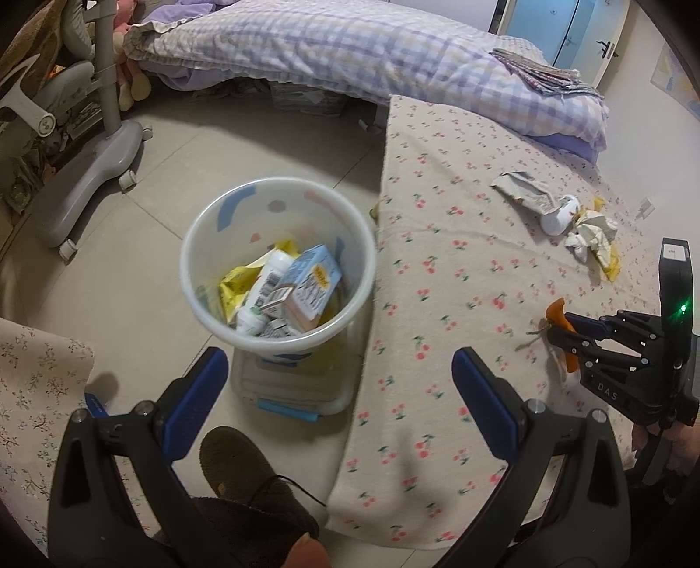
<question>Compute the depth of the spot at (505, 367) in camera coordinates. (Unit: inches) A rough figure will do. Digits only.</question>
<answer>7</answer>
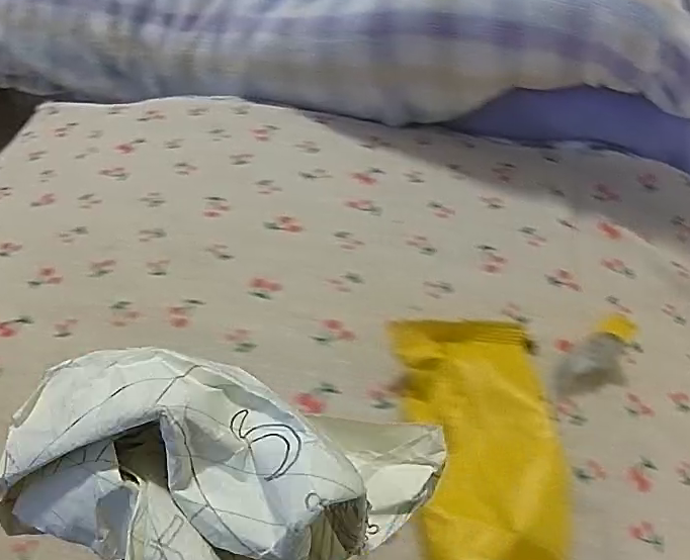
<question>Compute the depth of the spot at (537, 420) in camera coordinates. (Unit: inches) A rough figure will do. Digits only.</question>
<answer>9</answer>
